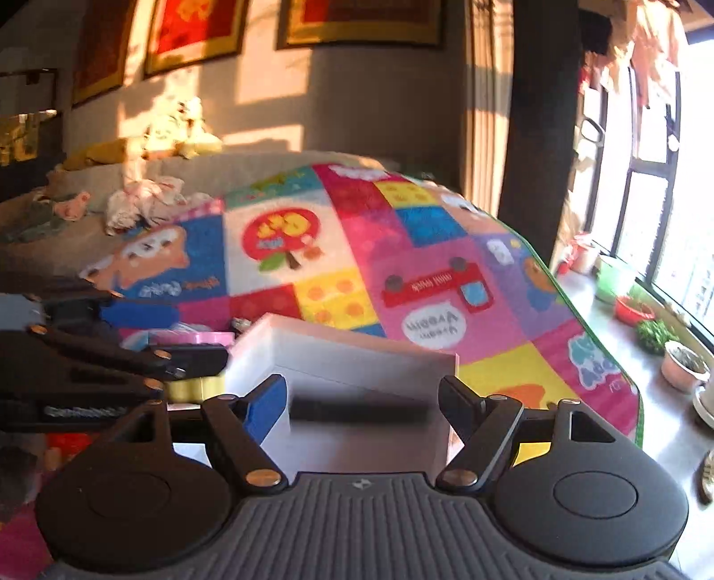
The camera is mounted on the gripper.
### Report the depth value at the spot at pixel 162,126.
Approximately 128.3 centimeters.

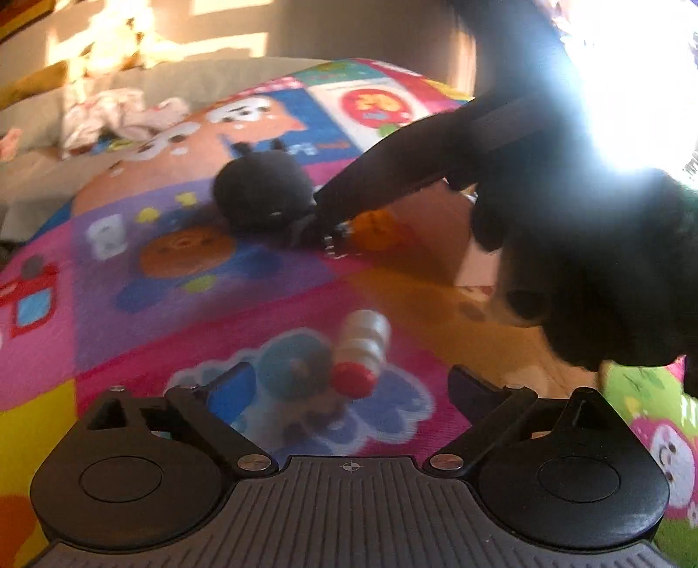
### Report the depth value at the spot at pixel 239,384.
Approximately 11.8 centimeters.

